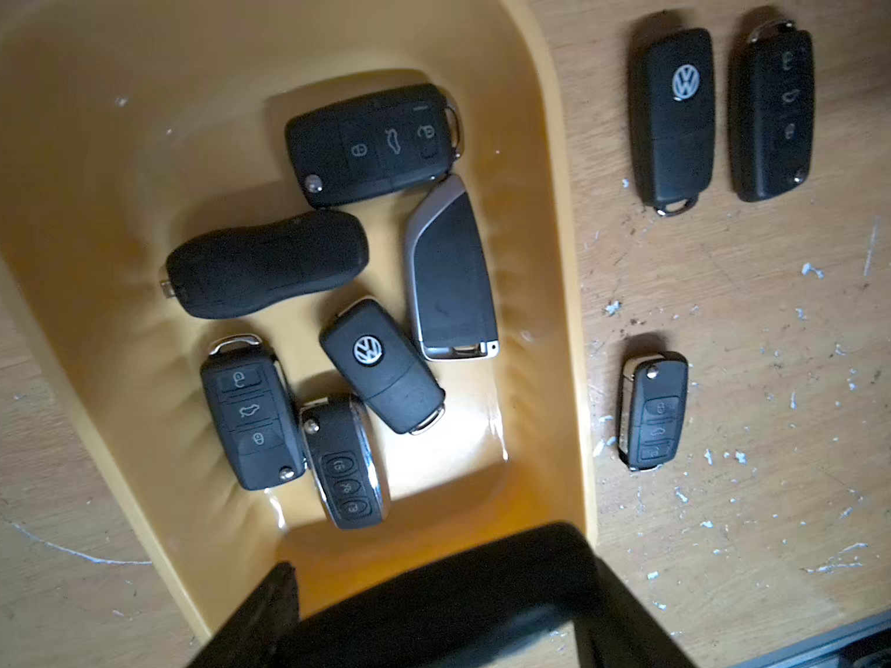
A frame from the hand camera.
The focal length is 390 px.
Exceeds 5.8 centimeters in width: the black key fob at pixel (446, 269)?
Answer: no
Calculate the distance from the black key fob at pixel (446, 269) to the black car key at pixel (773, 64).
Answer: 16.8 centimeters
Depth estimate for the black key fob at pixel (446, 269), please.
Answer: 17.6 centimeters
